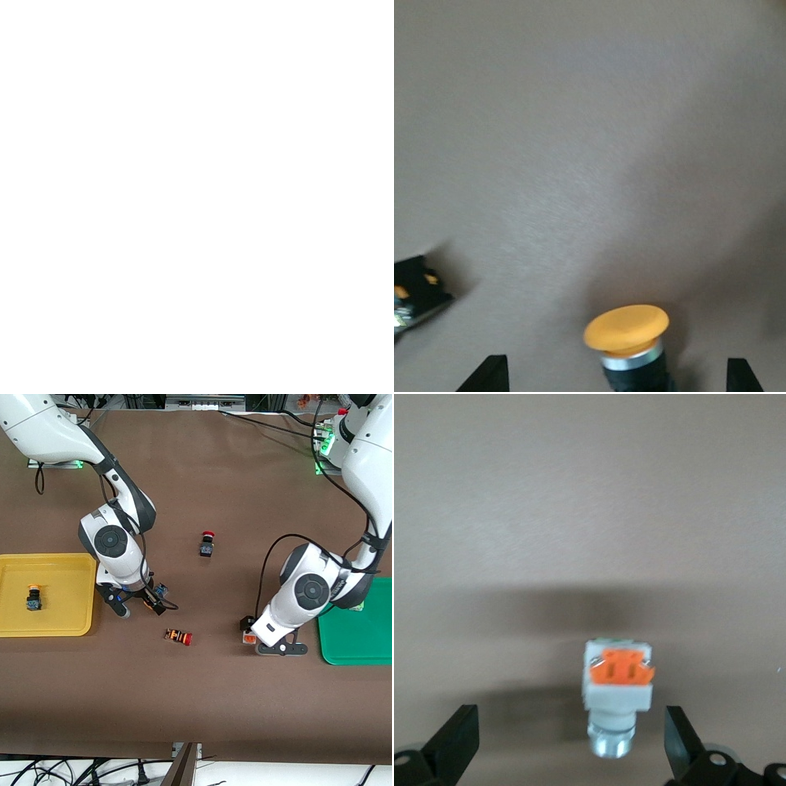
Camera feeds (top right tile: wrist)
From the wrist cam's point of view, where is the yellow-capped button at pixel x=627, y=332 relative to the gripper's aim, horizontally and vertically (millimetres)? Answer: right by 2 mm and up by 16 mm
